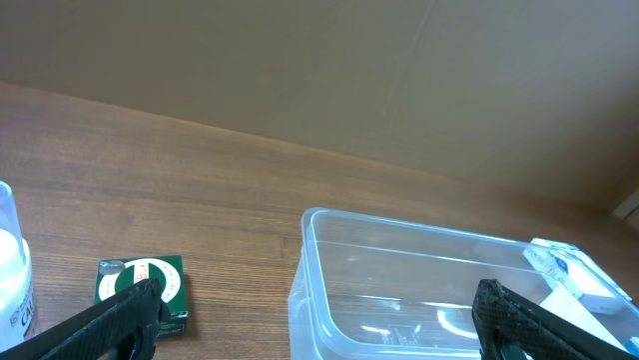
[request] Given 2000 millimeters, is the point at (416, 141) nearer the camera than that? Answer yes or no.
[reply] yes
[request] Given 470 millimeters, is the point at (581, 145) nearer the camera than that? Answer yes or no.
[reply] no
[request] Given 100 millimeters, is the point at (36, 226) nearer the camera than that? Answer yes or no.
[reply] no
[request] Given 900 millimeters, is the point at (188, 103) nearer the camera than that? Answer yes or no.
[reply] yes
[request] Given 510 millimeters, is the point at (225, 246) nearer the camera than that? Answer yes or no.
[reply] yes
